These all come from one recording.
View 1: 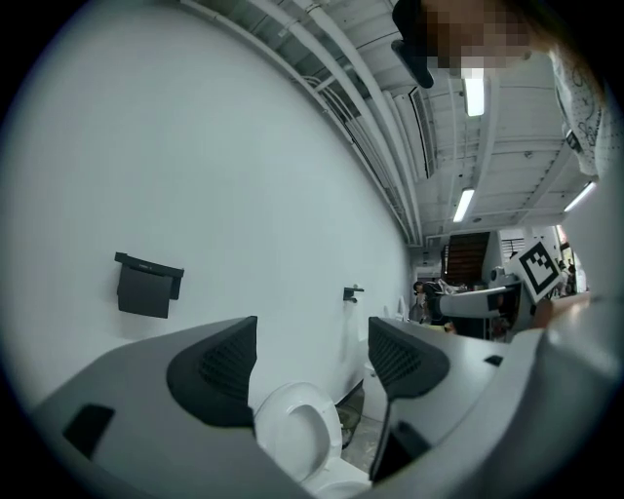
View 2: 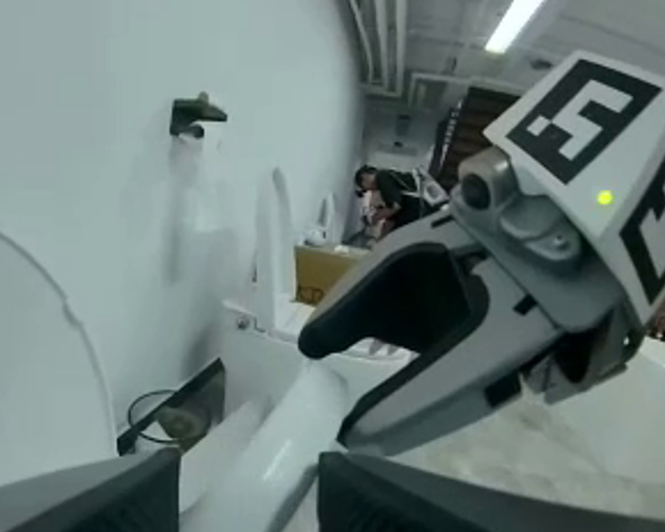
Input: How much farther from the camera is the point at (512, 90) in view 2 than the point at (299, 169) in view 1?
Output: 2.95 m
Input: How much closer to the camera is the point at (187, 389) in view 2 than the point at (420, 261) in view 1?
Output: 3.43 m
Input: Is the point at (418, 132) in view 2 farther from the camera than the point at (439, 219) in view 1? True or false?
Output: true
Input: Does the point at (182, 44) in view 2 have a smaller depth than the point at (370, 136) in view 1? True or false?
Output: true
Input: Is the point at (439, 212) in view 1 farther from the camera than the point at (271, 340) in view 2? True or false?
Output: true
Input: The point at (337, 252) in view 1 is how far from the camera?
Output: 1.01 m
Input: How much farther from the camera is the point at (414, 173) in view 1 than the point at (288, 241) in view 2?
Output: 0.22 m
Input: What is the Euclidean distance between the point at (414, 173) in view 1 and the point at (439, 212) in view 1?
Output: 1.80 m
